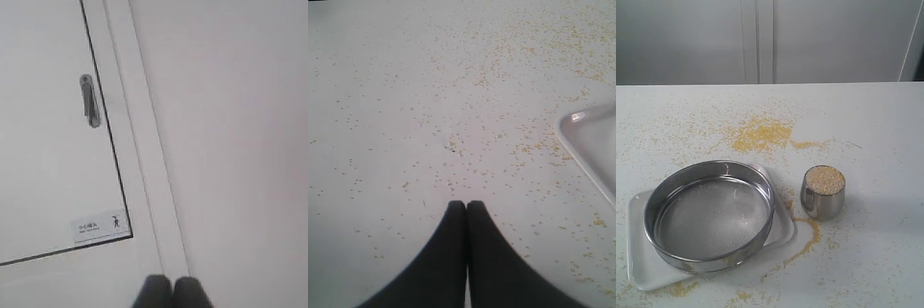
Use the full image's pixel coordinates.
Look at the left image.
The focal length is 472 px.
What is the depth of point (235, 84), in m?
1.164
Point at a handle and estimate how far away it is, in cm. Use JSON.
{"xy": [89, 101], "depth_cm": 117.8}
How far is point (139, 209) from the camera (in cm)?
119.7
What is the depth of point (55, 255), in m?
1.226
